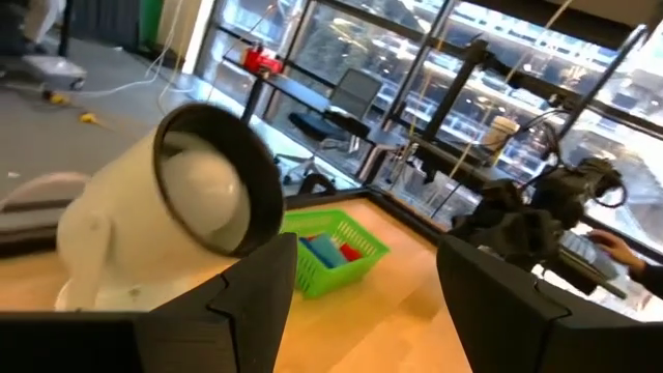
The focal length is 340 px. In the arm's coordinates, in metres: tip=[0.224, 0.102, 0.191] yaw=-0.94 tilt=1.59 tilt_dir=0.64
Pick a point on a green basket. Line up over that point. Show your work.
Green basket: pixel (321, 279)
Going straight down, the gripper lands: below the picture
Error right in the picture: about 0.052 m
Error up in the picture: about 0.236 m
Picture right, in the arm's axes = (cos(yaw), sin(yaw)) = (cos(-0.94), sin(-0.94)) = (0.590, -0.808)
Picture up, in the arm's axes = (-sin(yaw), cos(yaw)) = (0.808, 0.590)
Move = error right * picture right + error up * picture up = 0.052 * (0.590, -0.808) + 0.236 * (0.808, 0.590) = (0.221, 0.097) m
Goal = tip + move = (0.224, 0.102) + (0.221, 0.097) = (0.445, 0.199) m
Distance to move = sqrt(0.221^2 + 0.097^2) = 0.241 m
Lined up already (within 0.02 m)? 0.241 >= 0.02, so no
